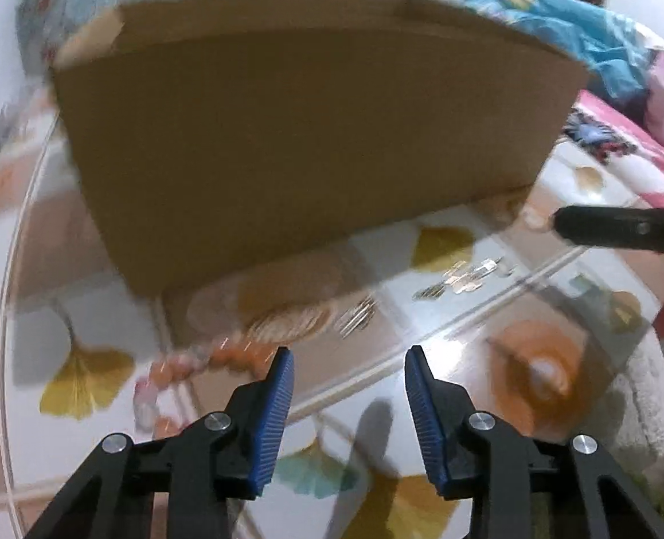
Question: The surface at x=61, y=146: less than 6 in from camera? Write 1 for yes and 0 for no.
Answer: 0

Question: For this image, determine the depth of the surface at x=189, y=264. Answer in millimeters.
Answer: approx. 147 mm

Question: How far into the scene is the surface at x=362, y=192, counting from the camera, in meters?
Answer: approx. 0.166 m

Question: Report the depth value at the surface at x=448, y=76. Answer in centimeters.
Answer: approx. 12.8 cm

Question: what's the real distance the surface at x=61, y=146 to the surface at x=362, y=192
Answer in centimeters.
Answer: approx. 27.7 cm

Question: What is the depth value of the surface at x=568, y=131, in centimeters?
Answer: approx. 33.1 cm

